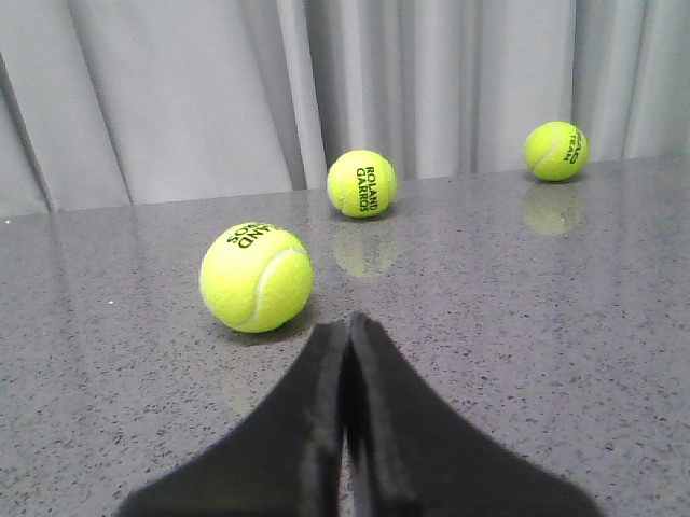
**Question:** The tennis ball — how wide is it in reality in inches? Tell me briefly.
**Answer:** Measured across, the tennis ball comes to 2.7 in.

